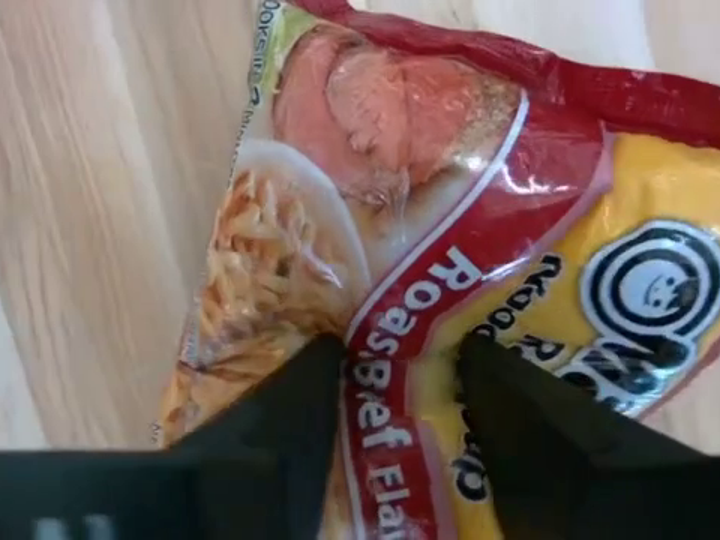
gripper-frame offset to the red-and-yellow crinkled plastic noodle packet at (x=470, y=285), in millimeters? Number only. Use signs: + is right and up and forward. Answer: (+9, +25, -20)
